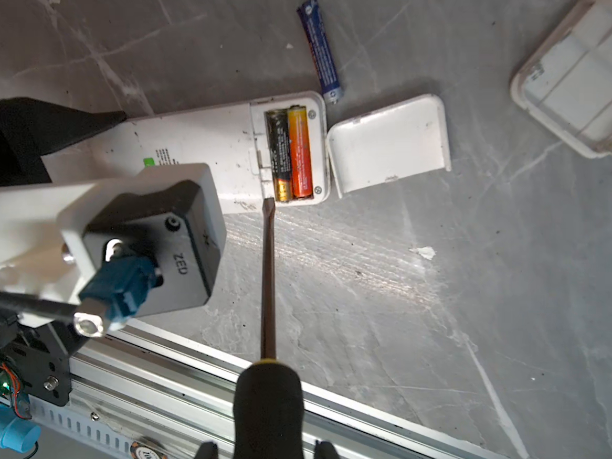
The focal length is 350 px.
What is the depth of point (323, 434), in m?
0.291
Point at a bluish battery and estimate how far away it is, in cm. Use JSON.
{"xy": [319, 50], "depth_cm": 17.2}
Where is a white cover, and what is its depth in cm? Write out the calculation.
Pixel: (390, 140)
Edges: (330, 156), (446, 130)
Apparent span = √((446 - 330)² + (156 - 130)²) = 119 px
Real span ≈ 5.8 cm
Distance = focal length × real span / apparent span = 350 × 5.8 / 119 = 17.1 cm
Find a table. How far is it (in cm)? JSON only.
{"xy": [536, 307], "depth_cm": 20.1}
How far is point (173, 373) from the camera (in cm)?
31.7
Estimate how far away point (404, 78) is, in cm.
17.2
